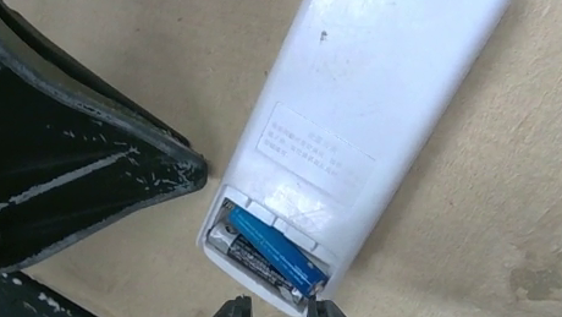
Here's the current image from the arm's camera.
(1) If someone pokes the left side of the remote control at (370, 82) from the camera's perspective, does it slide farther or closer with respect to the blue battery at (280, 255)?
Solution: Farther
(2) If the remote control at (370, 82) got shoved toward the blue battery at (280, 255), would it move to the right from the camera's view?
Solution: No
